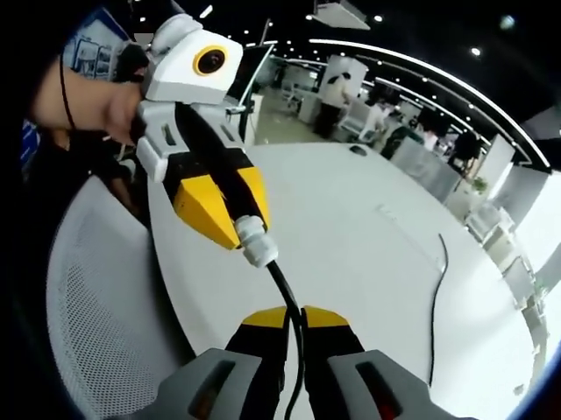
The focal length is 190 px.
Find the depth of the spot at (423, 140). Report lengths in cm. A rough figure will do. 171 centimeters
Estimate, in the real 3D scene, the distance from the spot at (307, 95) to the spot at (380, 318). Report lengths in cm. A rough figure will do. 415 centimeters
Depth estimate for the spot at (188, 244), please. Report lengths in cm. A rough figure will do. 30 centimeters
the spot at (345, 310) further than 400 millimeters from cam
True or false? false
